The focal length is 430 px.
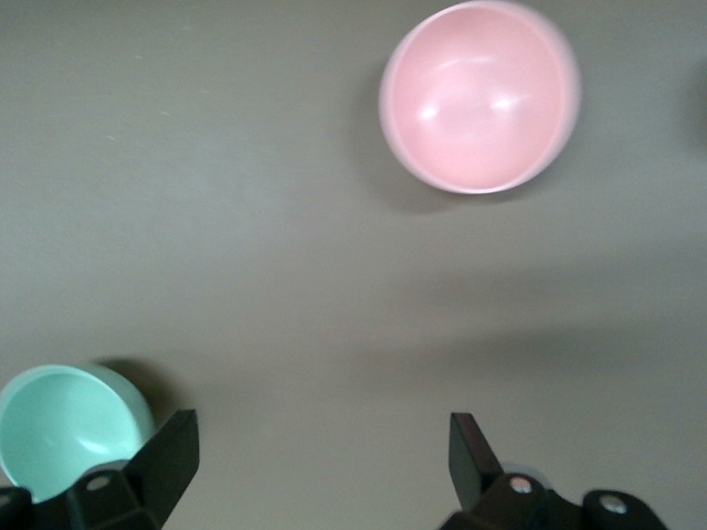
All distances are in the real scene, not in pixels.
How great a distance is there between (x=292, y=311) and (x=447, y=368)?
0.151 m

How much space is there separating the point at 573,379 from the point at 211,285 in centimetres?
34.0

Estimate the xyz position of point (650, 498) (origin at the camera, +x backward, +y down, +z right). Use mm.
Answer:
(-386, 211, 267)

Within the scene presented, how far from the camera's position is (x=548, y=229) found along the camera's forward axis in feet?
1.203

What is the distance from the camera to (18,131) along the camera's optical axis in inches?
15.63

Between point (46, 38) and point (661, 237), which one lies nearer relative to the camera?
point (661, 237)

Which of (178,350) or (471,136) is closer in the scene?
(471,136)

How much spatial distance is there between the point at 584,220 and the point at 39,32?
51.3 cm

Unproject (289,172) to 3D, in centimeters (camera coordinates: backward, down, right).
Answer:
(-37.9, -8.3, -5.9)

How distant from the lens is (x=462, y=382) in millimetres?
387

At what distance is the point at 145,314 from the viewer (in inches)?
16.02

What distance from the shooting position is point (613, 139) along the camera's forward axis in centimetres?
35.4

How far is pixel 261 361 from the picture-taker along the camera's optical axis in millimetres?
402

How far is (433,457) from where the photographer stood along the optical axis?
0.398m

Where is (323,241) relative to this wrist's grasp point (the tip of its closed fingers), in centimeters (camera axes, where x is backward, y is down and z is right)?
(-22.0, -8.3, -1.9)

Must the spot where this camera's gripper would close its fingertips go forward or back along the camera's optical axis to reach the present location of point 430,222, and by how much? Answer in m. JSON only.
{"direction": "forward", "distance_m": 0.210}

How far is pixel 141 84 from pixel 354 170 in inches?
8.17

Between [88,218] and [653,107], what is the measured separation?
0.507 m

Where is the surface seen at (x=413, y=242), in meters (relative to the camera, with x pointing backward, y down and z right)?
(-0.377, -0.022, 0.051)

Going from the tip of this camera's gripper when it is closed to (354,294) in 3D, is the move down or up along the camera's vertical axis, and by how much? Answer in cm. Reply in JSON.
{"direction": "up", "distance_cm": 3.5}

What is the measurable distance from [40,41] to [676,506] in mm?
715

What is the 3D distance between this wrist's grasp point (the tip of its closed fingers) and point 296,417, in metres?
0.260

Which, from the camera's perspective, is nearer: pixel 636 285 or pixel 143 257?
pixel 636 285

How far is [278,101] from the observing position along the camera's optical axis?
0.373 meters

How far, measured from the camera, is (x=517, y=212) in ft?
1.205
